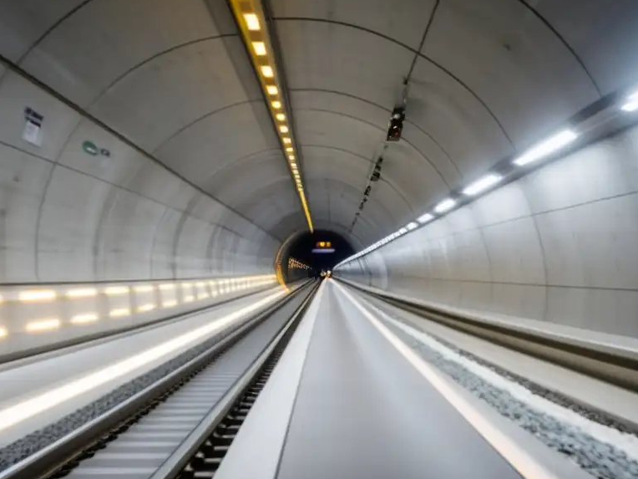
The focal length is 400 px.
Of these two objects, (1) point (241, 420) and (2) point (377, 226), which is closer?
(1) point (241, 420)

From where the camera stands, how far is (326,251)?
4822cm

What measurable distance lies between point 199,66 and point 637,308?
7813mm

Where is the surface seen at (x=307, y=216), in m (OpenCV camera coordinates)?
(-0.76, -1.68, 28.02)

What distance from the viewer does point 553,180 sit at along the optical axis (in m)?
6.71

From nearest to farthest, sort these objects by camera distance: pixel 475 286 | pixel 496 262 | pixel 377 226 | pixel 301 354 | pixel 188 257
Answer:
1. pixel 301 354
2. pixel 496 262
3. pixel 475 286
4. pixel 188 257
5. pixel 377 226

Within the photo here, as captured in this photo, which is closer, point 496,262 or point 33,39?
point 33,39

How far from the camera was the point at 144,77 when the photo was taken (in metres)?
6.45

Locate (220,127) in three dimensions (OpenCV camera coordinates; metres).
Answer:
(-2.30, -2.62, 9.25)

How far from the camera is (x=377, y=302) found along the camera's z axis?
78.9 feet

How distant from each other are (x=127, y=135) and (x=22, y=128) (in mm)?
2022

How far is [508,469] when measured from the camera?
316cm

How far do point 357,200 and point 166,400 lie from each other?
1412 cm

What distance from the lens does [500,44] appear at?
16.0 feet

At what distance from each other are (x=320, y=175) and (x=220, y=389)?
10706 millimetres

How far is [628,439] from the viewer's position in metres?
3.61

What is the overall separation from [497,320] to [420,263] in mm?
9702

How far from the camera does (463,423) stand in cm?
418

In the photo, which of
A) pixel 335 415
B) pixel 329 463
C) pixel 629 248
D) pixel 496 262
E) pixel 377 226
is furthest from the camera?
pixel 377 226

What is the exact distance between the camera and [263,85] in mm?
7213

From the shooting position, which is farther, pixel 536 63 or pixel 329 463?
pixel 536 63

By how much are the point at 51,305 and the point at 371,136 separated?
771 centimetres

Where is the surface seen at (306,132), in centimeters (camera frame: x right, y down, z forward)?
(-34, -290, 1065)
